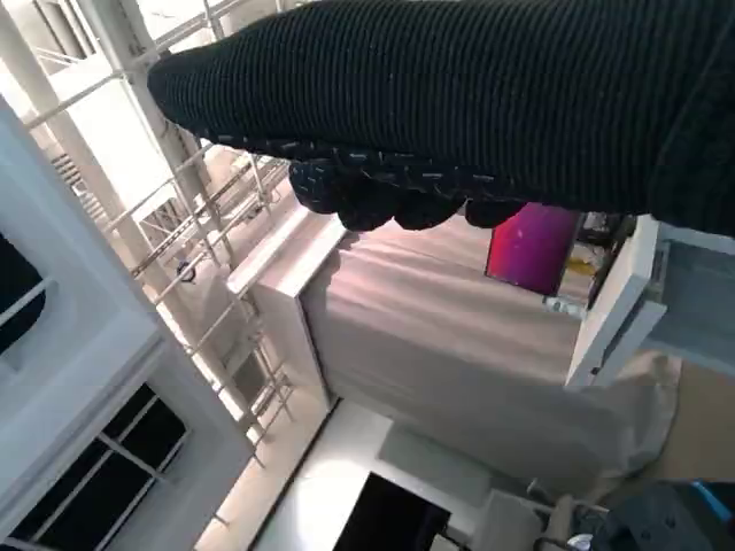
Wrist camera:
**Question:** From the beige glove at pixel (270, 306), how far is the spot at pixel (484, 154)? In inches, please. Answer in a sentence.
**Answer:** I'd need a view that shows the beige glove, and this one doesn't.

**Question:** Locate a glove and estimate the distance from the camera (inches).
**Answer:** (459, 93), 2.5 inches

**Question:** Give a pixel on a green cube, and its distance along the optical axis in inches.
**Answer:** This image doesn't seem to have a green cube in it.

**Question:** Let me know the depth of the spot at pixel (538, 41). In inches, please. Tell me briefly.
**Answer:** 2.3 inches.

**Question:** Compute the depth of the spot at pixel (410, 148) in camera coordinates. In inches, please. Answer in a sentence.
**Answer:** The depth is 2.8 inches.

